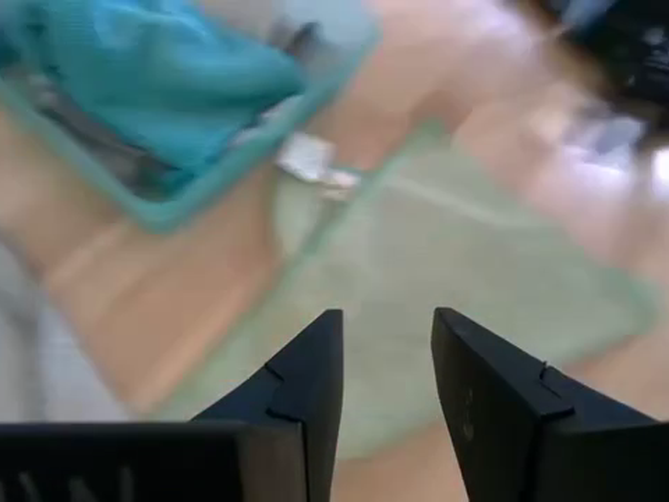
Prompt: 20 cm — is the spot at (304, 120) closer than that to the camera? Reply YES or NO.
Response: NO

Prompt: Measure the small white tag near (310, 159) to the spot at (664, 399), straight line. I need it in centimeters.
Response: 39.8

Prompt: i need the depth for the spot at (634, 184)
I need it in centimeters.
Response: 51.5

Prompt: please estimate depth for the small white tag near (310, 159)
I need it in centimeters.
Response: 38.5

